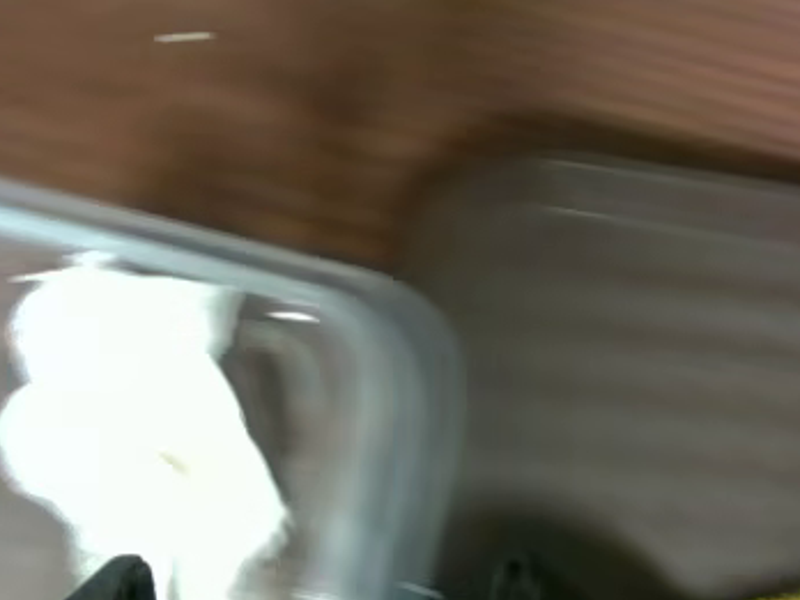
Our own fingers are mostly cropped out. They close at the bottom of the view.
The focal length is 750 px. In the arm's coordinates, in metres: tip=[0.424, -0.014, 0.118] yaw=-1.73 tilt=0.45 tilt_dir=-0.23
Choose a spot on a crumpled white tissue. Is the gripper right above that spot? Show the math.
Crumpled white tissue: at (136, 442)
Spot straight below the gripper: (308, 442)
Error right in the picture ≈ -0.049 m
Error up in the picture ≈ -0.001 m
Picture right, in the arm's axes = (cos(yaw), sin(yaw)) = (cos(-1.73), sin(-1.73)) = (-0.159, -0.987)
Picture up, in the arm's axes = (-sin(yaw), cos(yaw)) = (0.987, -0.159)
Move = error right × picture right + error up × picture up = -0.049 × (-0.159, -0.987) + (-0.001) × (0.987, -0.159) = (0.007, 0.049) m
Target = tip + move = (0.424, -0.014) + (0.007, 0.049) = (0.431, 0.035) m
Length of the move = √(0.007² + 0.049²) = 0.049 m
Lined up (within 0.02 m)? 0.049 ≥ 0.02, so no
